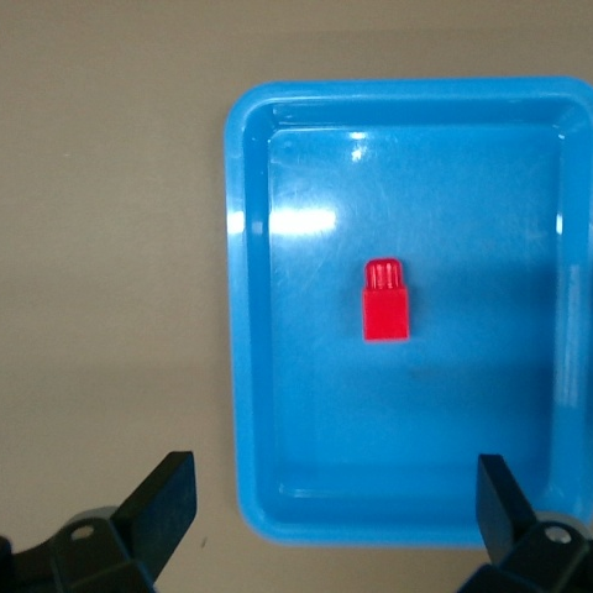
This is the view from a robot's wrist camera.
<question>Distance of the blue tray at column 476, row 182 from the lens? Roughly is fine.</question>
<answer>0.35 m.</answer>
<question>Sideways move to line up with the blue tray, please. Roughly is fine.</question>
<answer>Estimate: 0.09 m right.</answer>
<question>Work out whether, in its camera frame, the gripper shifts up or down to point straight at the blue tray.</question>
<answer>Up, as the camera sees it.</answer>
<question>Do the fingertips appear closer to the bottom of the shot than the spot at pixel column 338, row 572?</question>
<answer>No.</answer>
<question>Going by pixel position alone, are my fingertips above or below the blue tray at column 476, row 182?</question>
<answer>In the photo, the fingertips are below the blue tray at column 476, row 182.</answer>
